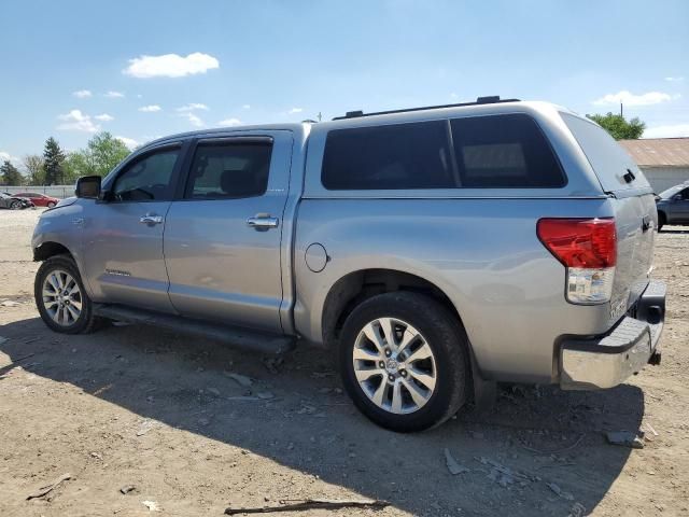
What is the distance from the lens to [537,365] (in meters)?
2.98

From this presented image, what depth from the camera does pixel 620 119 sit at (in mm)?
65938

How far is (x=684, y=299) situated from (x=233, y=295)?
5558 mm

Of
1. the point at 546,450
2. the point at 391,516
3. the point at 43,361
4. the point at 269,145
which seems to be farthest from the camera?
the point at 43,361

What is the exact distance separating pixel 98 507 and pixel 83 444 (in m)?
0.76

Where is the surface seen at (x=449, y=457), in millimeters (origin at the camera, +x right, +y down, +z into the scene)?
(603, 1141, 3158)

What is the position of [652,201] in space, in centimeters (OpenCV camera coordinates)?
(216, -40, 384)

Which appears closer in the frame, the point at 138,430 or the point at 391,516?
the point at 391,516

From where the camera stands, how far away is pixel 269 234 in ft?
12.6

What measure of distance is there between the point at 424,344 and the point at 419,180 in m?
0.99

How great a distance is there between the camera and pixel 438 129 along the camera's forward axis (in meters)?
3.37

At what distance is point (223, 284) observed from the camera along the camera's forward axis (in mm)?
4148

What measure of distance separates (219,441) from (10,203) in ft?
143

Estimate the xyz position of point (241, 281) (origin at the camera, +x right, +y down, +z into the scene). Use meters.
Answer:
(-0.75, 0.17, 4.03)

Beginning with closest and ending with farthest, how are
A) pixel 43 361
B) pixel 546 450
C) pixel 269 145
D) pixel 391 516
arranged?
1. pixel 391 516
2. pixel 546 450
3. pixel 269 145
4. pixel 43 361

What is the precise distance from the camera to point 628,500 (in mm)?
2746

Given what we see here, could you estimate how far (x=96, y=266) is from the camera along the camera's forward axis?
5.10 meters

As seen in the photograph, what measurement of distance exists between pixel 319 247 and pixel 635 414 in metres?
2.41

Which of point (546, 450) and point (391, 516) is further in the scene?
point (546, 450)

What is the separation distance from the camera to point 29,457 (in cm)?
323

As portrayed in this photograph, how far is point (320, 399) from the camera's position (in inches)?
159

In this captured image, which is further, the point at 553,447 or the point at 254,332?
the point at 254,332

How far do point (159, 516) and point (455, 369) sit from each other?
1.72 meters
